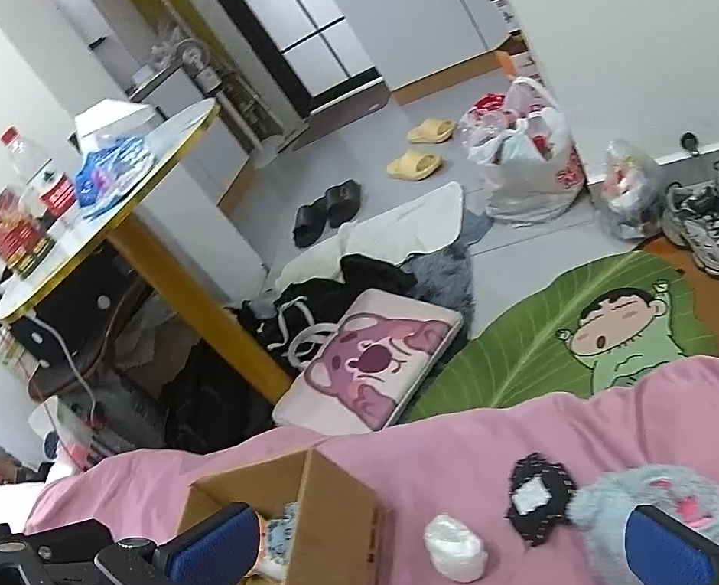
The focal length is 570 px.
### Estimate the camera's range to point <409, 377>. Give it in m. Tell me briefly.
Its depth is about 1.155 metres.

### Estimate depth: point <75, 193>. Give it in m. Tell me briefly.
0.855 metres from the camera.

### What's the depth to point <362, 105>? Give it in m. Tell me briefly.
Depth: 2.900 metres.

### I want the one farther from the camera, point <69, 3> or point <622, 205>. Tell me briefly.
Point <69, 3>.

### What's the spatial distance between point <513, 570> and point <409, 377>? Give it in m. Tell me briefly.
It's about 0.798 metres.

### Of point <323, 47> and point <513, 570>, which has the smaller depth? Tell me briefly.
Closer: point <513, 570>

